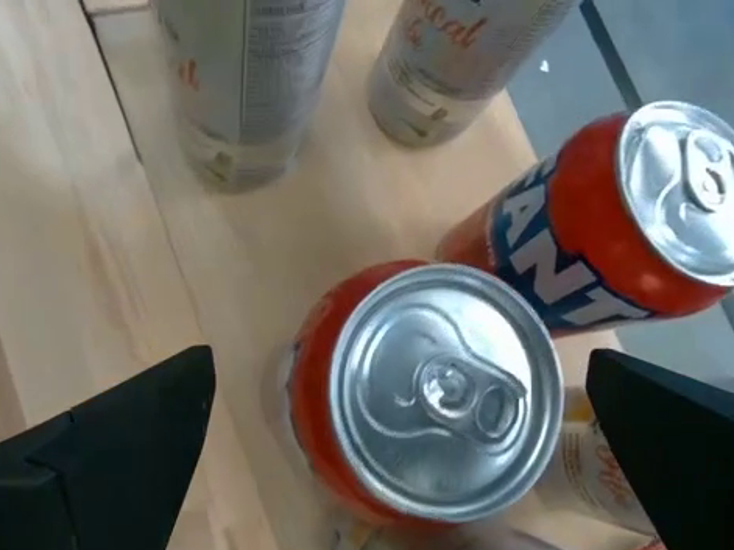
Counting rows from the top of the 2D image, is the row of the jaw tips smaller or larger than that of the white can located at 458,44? The row number is larger for the jaw tips.
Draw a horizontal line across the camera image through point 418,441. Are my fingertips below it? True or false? False.
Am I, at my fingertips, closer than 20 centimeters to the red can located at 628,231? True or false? true
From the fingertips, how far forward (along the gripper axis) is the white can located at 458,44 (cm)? I'd say 10.7 centimeters.
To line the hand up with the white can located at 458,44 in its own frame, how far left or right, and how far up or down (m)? Shift 0.023 meters right and 0.072 meters up.
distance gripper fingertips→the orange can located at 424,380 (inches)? Looks like 0.2 inches.
